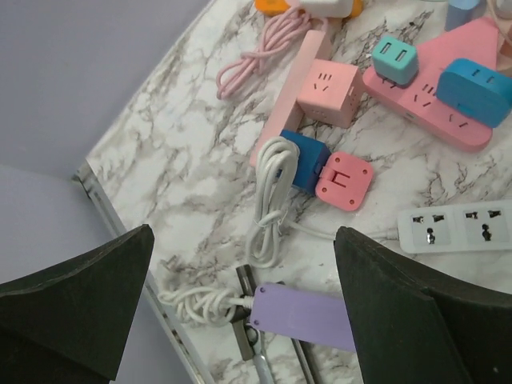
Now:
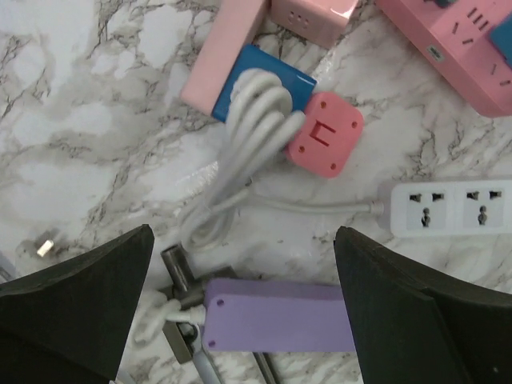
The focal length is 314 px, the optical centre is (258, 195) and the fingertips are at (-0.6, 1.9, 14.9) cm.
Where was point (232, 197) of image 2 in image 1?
[268, 212]
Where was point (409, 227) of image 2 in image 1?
[416, 244]
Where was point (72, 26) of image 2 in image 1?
[202, 139]
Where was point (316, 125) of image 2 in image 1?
[334, 173]
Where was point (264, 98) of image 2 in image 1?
[273, 147]
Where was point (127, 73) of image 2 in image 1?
[227, 159]
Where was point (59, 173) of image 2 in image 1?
[186, 220]
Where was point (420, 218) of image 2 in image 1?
[425, 236]
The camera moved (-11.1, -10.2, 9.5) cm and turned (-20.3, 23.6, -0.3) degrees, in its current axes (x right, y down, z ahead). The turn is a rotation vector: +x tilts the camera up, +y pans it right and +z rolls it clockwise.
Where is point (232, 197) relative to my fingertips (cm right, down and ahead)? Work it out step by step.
In image 1: (268, 212)
Lens distortion: small
Without the rotation = (268, 212) rotated by (20.3, -23.6, 0.3) degrees = (128, 92)
Disparity in y = 92 - 197 = -105 px
Pixels from centre = 92 - 195 = -103 px
Depth = (focal length × move down - pixels from centre × move ahead) / disparity = (314 × (-10.2) - (-103) × 9.5) / (-105) = (-3202.8 - (-978.5)) / (-105) = -2224.3 / (-105) = 21.2 cm
Right of the camera = (x - centre x) × depth / focal length = (232 - 258) × 21.2 / 314 = -1.8 cm
Down from the camera = (y - centre y) × depth / focal length = (197 - 195) × 21.2 / 314 = 0.1 cm
Offset = (right, down, depth) - fingertips = (-1.8, 0.1, 21.2) - (-0.6, 1.9, 14.9) = (-1.2, -1.8, 6.3) cm
Between the fingers? no
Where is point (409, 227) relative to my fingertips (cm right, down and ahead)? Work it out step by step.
In image 1: (416, 244)
Lens distortion: small
Without the rotation = (416, 244) rotated by (20.3, -23.6, 0.3) degrees = (275, 131)
Disparity in x = 275 - 409 = -134 px
Pixels from centre = 275 - 258 = 17 px
Depth = (focal length × move right - pixels from centre × move ahead) / disparity = (314 × (-11.1) - 17 × 9.5) / (-134) = (-3485.4 - 161.5) / (-134) = -3646.9 / (-134) = 27.2 cm
Right of the camera = (x - centre x) × depth / focal length = (409 - 258) × 27.2 / 314 = 13.1 cm
Down from the camera = (y - centre y) × depth / focal length = (227 - 195) × 27.2 / 314 = 2.8 cm
Offset = (right, down, depth) - fingertips = (13.1, 2.8, 27.2) - (-0.6, 1.9, 14.9) = (13.7, 0.9, 12.3) cm
Between the fingers? no
